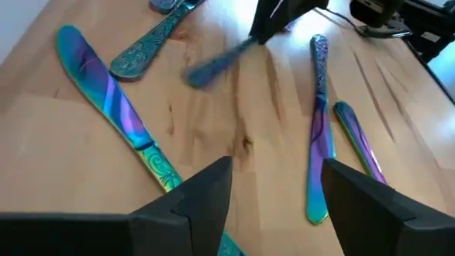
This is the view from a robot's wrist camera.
Question: What is the distance between the camera and the knife at [116, 111] (inches)? Just the number.
Answer: 5.6

Question: Is moving up or moving down in the wrist cam view what aims the gripper at the knife at [116, 111]?
Answer: up

Question: Before grasping the knife at [116, 111], does the gripper need to go left? Return a boolean.
Answer: True

